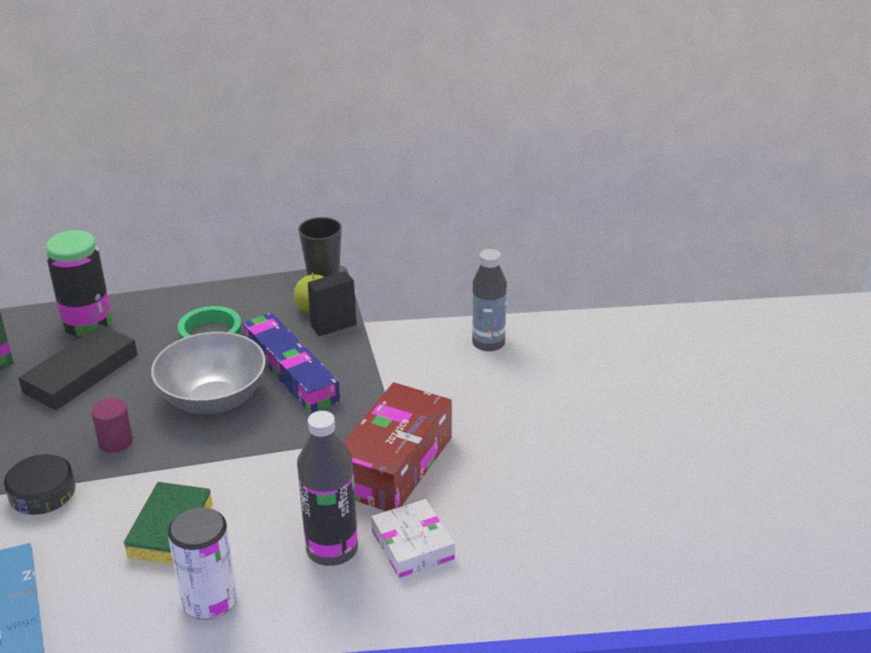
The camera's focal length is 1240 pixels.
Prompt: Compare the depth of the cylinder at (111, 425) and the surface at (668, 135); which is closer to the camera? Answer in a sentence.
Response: Depth-wise, of the cylinder at (111, 425) and the surface at (668, 135), the nearer is the cylinder at (111, 425).

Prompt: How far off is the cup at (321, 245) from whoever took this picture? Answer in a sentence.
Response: The camera is separated from the cup at (321, 245) by 1.94 meters.

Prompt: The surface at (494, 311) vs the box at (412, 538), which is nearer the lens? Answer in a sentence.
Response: Between the surface at (494, 311) and the box at (412, 538), the one that comes first in depth is the box at (412, 538).

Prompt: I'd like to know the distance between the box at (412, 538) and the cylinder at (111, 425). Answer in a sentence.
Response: Between the box at (412, 538) and the cylinder at (111, 425), the distance is 0.45 meters.

